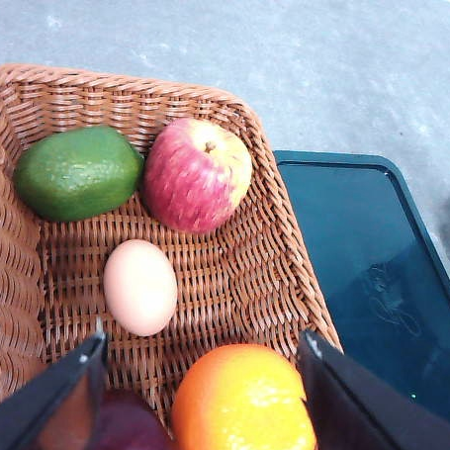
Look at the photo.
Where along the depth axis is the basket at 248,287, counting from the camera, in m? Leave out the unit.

0.313

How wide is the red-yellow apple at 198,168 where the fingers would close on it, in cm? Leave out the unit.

6.6

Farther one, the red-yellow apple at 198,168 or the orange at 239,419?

red-yellow apple

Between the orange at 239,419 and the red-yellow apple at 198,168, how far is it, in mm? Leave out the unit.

144

